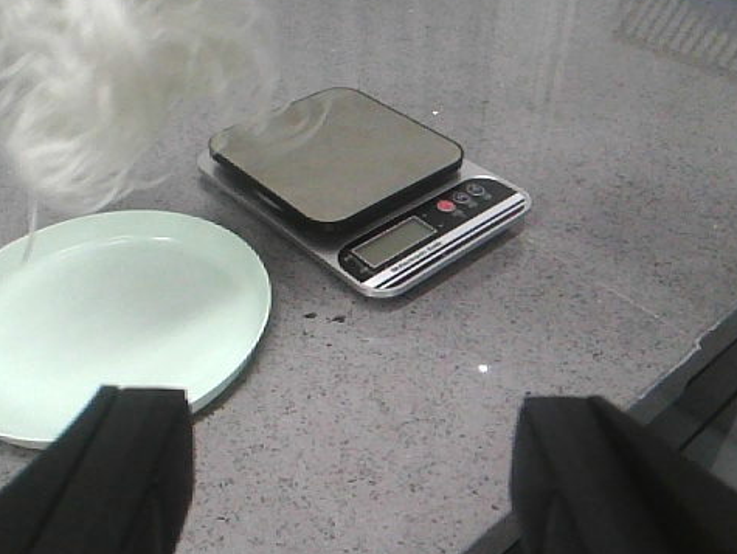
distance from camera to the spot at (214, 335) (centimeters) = 42
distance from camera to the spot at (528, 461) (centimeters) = 11
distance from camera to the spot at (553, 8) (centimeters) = 81
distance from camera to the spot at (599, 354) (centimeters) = 42
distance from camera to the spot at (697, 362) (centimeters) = 43
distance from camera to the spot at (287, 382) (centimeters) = 41
